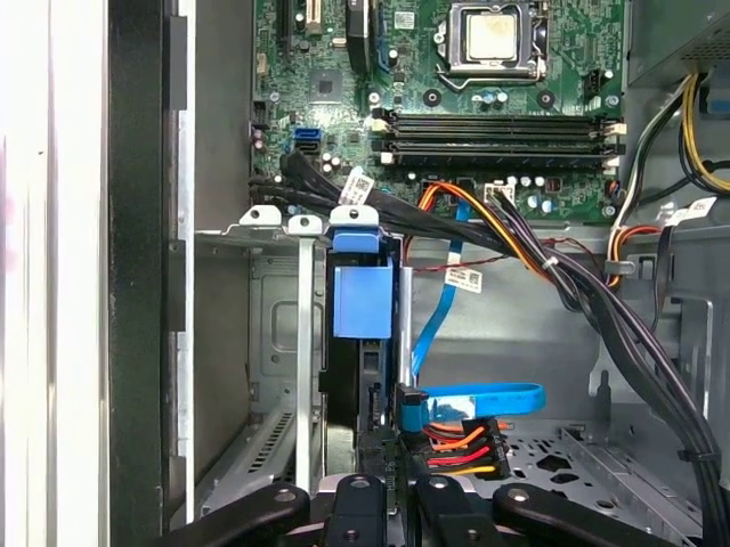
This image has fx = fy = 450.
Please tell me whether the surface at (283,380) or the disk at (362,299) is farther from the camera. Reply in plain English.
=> Out of the surface at (283,380) and the disk at (362,299), the one further from the camera is the surface at (283,380).
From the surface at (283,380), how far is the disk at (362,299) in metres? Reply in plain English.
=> In the real scene, the surface at (283,380) and the disk at (362,299) are separated by 0.179 m, point to point.
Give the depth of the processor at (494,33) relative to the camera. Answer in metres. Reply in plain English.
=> The processor at (494,33) is at a depth of 0.296 m.
